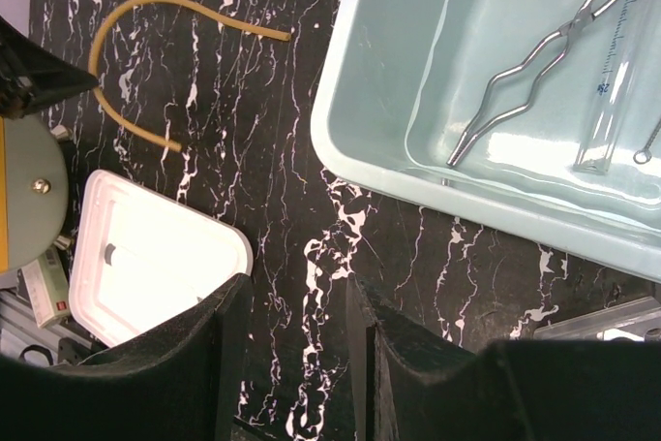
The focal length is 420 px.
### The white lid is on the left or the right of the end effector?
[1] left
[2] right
1

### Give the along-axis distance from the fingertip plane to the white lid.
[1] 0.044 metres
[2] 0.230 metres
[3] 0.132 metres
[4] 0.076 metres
2

